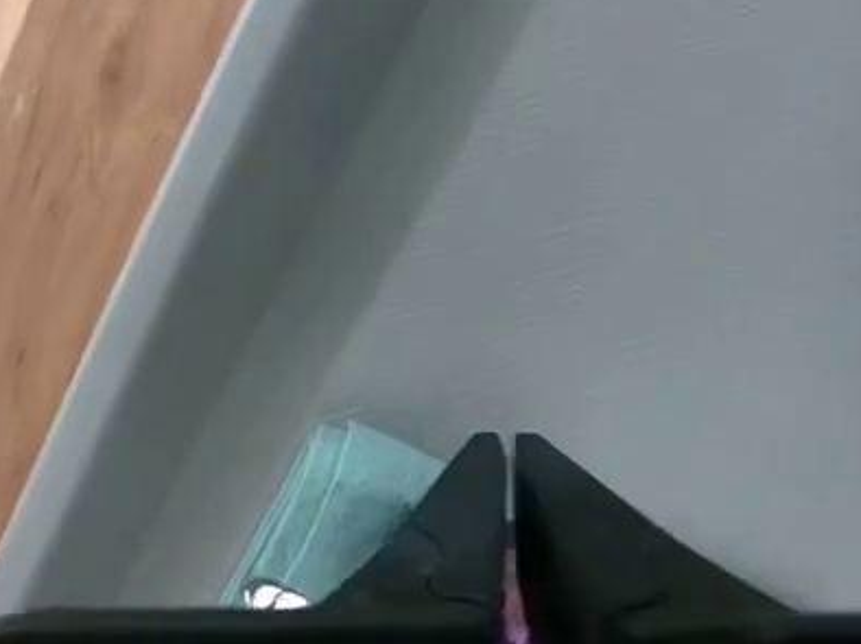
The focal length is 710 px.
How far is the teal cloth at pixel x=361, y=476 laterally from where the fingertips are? Left by 0.028 m.
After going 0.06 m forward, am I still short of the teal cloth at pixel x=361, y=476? No.
